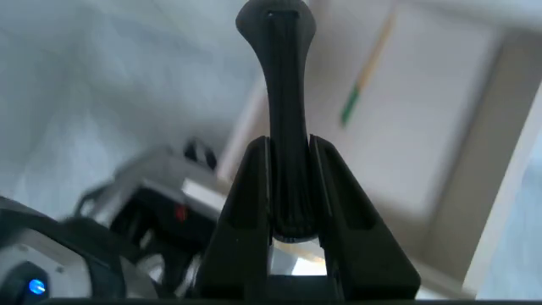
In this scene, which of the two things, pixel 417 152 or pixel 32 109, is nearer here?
pixel 417 152

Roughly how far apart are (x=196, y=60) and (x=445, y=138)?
81.3 centimetres

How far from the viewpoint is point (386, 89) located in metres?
0.513

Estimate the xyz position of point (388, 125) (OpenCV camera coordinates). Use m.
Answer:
(0.219, -0.051, 0.509)

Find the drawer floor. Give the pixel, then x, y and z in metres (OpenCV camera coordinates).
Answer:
(440, 135), at (0.305, -0.032, 0.490)

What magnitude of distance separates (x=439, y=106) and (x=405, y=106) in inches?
2.31

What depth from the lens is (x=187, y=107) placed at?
0.957 m

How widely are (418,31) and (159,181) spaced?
66.8 centimetres

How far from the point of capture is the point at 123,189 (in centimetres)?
71.9

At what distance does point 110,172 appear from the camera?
3.261 feet

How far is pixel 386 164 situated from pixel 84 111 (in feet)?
3.462

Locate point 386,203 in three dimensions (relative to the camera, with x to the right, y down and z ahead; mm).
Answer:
(213, 92, 502)

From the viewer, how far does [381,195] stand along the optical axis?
505 mm

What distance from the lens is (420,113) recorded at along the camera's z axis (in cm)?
49.9

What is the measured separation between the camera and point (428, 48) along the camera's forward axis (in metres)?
0.495

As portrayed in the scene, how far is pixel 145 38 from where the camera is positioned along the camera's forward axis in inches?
40.01

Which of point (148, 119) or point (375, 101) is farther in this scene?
point (148, 119)
